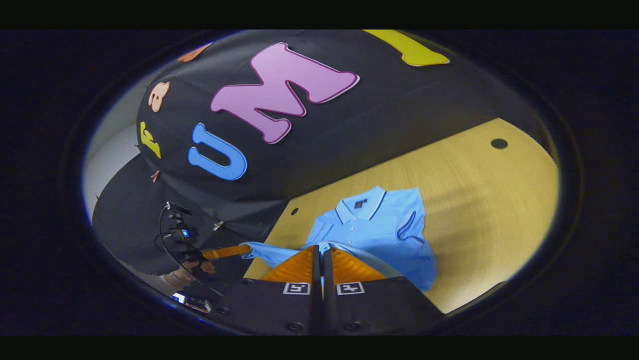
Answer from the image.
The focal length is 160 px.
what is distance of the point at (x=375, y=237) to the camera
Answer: 35.1 centimeters
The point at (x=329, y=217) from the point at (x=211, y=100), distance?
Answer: 63.3 centimeters
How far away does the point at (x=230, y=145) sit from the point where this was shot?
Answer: 53.7 centimeters
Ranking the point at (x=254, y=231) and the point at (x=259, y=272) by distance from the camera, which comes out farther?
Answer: The point at (x=254, y=231)
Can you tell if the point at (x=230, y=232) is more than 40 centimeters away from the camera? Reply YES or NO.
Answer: YES
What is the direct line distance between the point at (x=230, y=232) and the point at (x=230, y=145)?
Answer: 61.7 centimeters
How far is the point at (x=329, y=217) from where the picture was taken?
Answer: 55.1 centimeters
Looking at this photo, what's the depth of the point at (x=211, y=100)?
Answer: 38.1 centimeters
